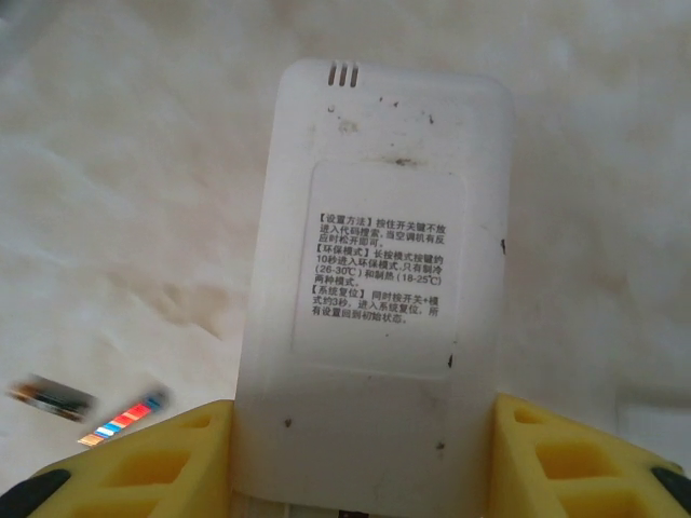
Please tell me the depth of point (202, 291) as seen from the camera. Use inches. It's about 9.4 in away.
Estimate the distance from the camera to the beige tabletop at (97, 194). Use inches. 10.4 in from the camera.
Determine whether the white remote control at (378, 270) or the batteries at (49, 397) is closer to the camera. The white remote control, by the look of it.
